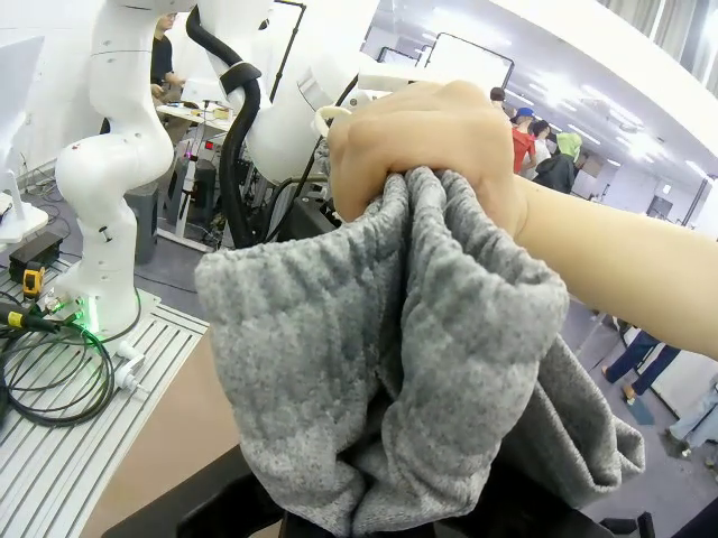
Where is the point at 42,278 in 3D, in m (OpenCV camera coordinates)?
(-0.686, -0.001, 0.692)

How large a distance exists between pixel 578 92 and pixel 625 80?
112.2 centimetres

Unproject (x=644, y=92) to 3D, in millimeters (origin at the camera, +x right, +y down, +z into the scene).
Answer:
(2838, -1850, 3000)

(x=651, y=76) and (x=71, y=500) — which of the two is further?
(x=651, y=76)

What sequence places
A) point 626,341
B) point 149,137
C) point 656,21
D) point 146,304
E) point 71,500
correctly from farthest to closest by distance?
point 626,341 > point 656,21 > point 146,304 > point 149,137 > point 71,500

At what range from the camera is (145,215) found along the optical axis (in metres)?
2.025

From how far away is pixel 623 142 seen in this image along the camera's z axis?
13.717ft

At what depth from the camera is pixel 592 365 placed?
3025 millimetres

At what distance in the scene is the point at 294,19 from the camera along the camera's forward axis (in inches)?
82.23

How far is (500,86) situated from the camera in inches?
151.32

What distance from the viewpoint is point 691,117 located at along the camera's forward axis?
2910 millimetres

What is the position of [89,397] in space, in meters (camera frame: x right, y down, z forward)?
(-0.461, 0.203, 0.568)

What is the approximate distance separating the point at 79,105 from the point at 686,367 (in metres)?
5.617

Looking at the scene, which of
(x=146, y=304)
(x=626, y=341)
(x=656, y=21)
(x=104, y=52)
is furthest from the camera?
(x=626, y=341)

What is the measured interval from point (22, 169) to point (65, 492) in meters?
2.921

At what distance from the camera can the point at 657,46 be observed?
8.720 ft

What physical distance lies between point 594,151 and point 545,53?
4.984 ft

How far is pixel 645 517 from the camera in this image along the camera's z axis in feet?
5.076

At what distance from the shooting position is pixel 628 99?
3.410 metres

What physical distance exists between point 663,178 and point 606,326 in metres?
2.167

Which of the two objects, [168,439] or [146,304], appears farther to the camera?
[146,304]

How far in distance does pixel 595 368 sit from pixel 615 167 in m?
2.898

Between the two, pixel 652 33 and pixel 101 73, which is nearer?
pixel 101 73
